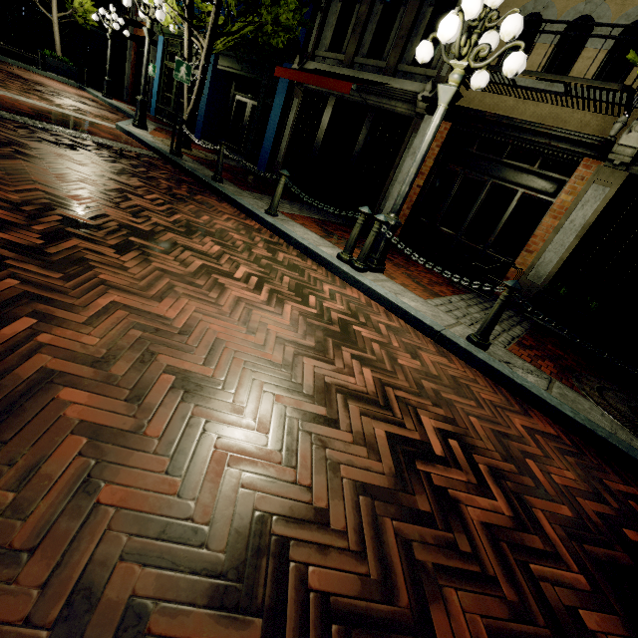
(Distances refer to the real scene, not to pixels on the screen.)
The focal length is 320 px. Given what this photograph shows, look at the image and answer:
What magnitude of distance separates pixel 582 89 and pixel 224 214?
6717 mm

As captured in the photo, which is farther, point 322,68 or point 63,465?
point 322,68

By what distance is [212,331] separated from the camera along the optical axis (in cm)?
245

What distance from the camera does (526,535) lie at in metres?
1.84

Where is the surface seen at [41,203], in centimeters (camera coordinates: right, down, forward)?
(-287, -119, 329)

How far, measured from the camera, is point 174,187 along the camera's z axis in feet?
19.3

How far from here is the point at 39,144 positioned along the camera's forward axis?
16.9ft

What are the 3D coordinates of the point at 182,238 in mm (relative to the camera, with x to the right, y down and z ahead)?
(-1646, -971, 3859)

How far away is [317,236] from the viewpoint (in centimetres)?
596

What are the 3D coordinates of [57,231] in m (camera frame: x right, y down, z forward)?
(-2.39, -0.80, 2.92)

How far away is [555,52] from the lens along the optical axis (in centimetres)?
675

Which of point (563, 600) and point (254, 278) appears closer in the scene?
point (563, 600)

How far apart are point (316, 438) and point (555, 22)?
810 centimetres

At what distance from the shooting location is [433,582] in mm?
1420

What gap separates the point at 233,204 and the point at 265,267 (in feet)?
9.42

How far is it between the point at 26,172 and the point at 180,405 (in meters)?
4.18

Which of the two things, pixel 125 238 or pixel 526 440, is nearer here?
pixel 526 440

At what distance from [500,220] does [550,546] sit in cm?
723

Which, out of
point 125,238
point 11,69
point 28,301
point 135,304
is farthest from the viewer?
point 11,69

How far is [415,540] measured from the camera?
156 cm

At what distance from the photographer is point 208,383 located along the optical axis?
1971 millimetres

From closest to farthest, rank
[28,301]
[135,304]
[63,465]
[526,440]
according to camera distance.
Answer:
1. [63,465]
2. [28,301]
3. [135,304]
4. [526,440]

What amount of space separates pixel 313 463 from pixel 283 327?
1.38 m
